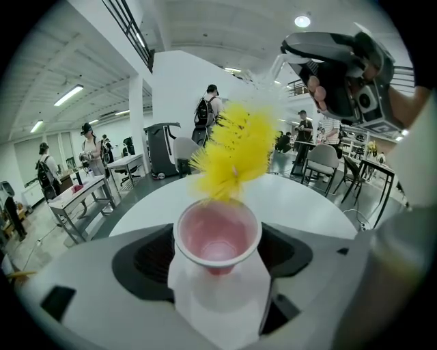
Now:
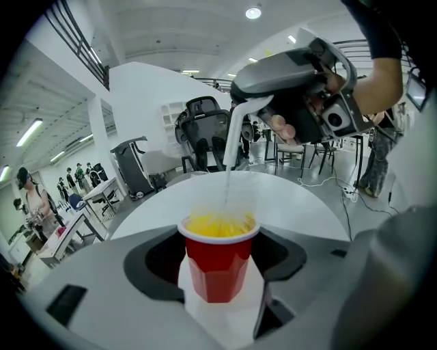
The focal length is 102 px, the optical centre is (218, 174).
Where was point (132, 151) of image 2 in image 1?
[164, 133]
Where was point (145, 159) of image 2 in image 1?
[176, 144]
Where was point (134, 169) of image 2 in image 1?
[162, 151]
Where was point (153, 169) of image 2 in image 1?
[182, 154]
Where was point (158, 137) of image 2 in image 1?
[192, 126]
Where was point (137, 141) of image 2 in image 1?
[171, 126]
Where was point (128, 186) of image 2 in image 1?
[152, 165]
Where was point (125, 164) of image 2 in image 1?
[155, 144]
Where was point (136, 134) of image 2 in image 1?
[171, 119]
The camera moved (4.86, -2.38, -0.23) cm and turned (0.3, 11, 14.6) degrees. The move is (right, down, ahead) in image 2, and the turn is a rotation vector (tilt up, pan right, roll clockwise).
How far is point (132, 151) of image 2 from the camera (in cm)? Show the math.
Match in image 1: (164, 133)
Lens distortion: too large to triangulate
Estimated depth ~ 147.7 cm
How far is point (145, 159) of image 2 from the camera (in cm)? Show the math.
Match in image 1: (176, 144)
Lens distortion: too large to triangulate
Estimated depth ~ 88.5 cm
